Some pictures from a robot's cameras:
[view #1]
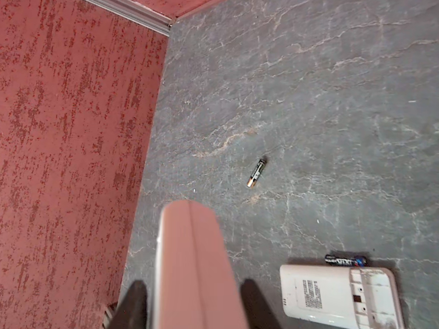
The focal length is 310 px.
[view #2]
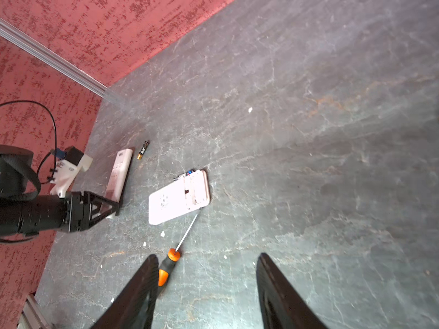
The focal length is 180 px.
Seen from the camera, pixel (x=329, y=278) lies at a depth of 18.5 centimetres.
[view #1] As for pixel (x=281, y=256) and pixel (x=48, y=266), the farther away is pixel (x=48, y=266).
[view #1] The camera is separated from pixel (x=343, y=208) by 37.6 centimetres.
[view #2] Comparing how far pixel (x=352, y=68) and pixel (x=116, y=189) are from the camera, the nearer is pixel (x=352, y=68).
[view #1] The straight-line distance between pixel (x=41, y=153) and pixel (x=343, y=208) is 63.9 centimetres.
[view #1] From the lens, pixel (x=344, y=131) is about 38.4 centimetres away.
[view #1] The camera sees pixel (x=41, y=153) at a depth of 68.8 centimetres.
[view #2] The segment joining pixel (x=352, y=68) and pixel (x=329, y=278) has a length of 21.8 centimetres.
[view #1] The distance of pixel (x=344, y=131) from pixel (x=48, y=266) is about 70.8 centimetres.
